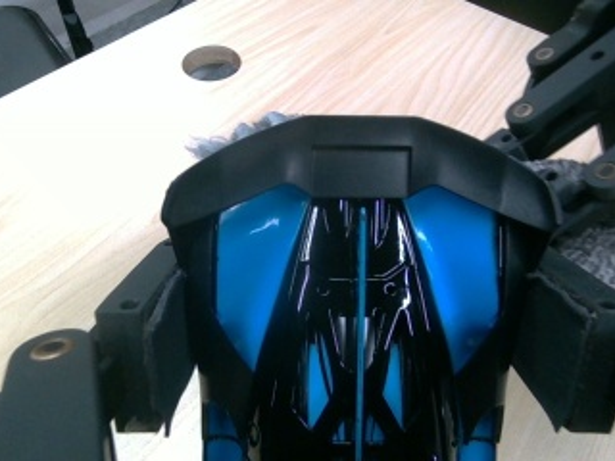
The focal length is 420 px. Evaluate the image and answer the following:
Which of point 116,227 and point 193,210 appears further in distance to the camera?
point 116,227

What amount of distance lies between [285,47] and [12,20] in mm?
686

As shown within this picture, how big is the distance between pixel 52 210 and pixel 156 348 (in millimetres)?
245

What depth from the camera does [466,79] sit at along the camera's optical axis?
357 mm

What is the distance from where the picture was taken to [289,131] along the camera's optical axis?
0.220 ft

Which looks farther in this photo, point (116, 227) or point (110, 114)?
point (110, 114)

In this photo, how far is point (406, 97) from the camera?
0.340m

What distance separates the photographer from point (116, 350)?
0.064 m

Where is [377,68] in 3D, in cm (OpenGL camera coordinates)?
(6.0, 14.0, -35.9)

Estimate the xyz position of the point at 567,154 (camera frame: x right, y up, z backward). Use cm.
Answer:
(19.6, 5.7, -31.4)

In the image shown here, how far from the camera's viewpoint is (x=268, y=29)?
0.382 m

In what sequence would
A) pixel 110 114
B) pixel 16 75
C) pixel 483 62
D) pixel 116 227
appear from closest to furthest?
pixel 116 227
pixel 110 114
pixel 483 62
pixel 16 75

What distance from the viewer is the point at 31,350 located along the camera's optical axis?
0.061 meters

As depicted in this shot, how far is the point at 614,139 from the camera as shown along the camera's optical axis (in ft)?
0.450

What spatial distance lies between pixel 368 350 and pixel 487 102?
1.078 ft

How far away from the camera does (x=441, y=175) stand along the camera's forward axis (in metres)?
0.067

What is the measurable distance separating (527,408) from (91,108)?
1.143 feet
